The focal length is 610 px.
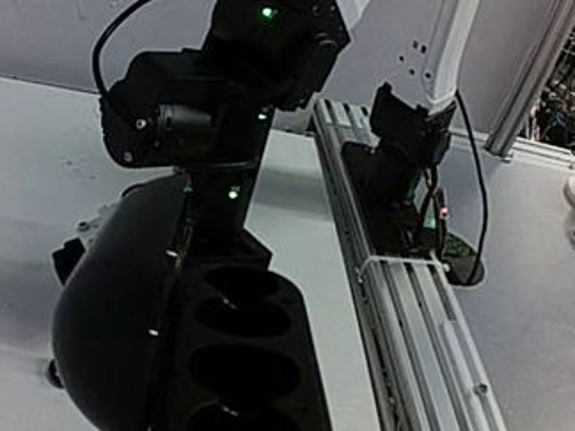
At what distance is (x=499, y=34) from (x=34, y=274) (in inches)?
27.25

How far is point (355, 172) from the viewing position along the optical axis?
739 millimetres

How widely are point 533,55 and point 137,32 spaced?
1.879ft

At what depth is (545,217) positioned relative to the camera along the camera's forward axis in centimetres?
82.2

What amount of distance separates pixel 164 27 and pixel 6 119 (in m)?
0.232

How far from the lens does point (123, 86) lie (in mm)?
354

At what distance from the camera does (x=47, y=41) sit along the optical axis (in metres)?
0.720

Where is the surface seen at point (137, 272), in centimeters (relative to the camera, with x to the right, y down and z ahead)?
(-2.2, 0.8, 8.6)

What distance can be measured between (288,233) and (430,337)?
0.186 meters

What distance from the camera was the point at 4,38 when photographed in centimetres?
70.6

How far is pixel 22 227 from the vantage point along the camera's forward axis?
52.4 centimetres

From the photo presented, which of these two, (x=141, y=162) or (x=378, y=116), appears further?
(x=378, y=116)

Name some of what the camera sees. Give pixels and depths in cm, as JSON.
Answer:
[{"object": "open black charging case", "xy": [235, 401], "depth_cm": 7.7}]

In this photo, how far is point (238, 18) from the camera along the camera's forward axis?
1.233 feet

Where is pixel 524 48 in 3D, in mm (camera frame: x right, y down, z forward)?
(358, -241, 834)

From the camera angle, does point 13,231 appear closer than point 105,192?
Yes

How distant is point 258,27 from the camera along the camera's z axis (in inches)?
14.53

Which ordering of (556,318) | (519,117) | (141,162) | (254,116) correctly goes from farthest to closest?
(519,117) → (556,318) → (254,116) → (141,162)
